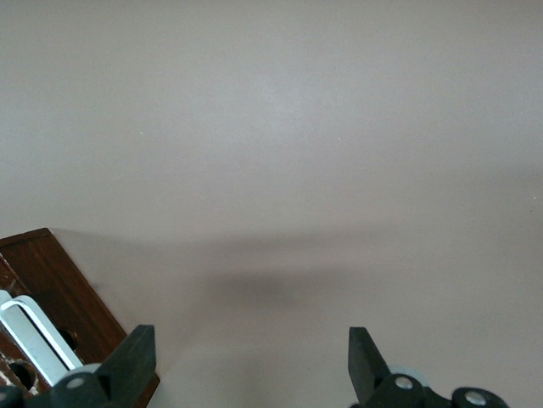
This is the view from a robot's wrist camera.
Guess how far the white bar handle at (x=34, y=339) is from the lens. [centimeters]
43.4 centimeters
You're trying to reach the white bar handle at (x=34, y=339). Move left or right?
left
